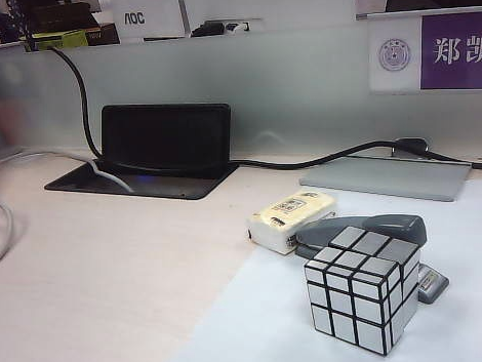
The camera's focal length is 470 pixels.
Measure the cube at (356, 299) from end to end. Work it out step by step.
True span ≈ 7.8 cm
Edges: (345, 340), (376, 233)
Span in the image = √((376 − 345)² + (340 − 233)²) = 111 px
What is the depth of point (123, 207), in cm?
58.1
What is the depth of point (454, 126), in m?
0.566
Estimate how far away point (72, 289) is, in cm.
43.3
